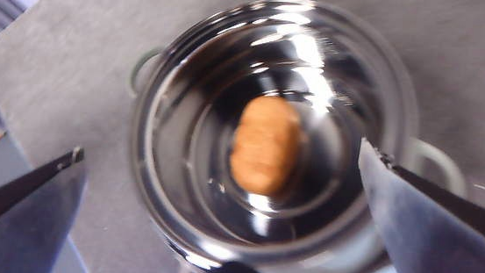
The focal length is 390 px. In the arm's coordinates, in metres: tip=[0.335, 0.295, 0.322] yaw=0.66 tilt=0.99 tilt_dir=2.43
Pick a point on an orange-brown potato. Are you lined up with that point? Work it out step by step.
Orange-brown potato: pixel (266, 144)
Spot straight below the gripper: (293, 258)
Error right in the image ≈ -0.018 m
Error up in the image ≈ 0.096 m
Image right, in the arm's axes = (cos(yaw), sin(yaw)) = (cos(0.66), sin(0.66)) = (0.790, 0.613)
Image up, in the arm's axes = (-sin(yaw), cos(yaw)) = (-0.613, 0.790)
Move = error right × image right + error up × image up = -0.018 × (0.790, 0.613) + 0.096 × (-0.613, 0.790) = (-0.073, 0.065) m
New position = tip + move = (0.335, 0.295) + (-0.073, 0.065) = (0.262, 0.360) m
Length of the move = √((-0.073)² + 0.065²) = 0.098 m
Lined up (within 0.02 m)? 0.098 ≥ 0.02, so no
